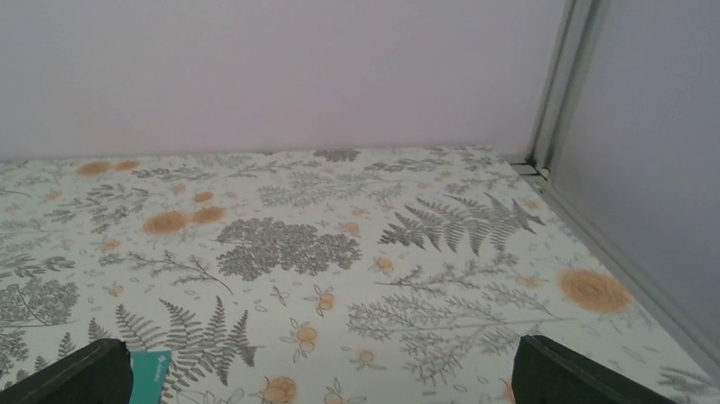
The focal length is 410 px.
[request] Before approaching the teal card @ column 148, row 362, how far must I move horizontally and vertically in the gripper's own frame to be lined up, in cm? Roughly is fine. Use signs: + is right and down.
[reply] [-11, 12]
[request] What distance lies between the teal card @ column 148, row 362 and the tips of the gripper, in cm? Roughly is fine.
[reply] 20
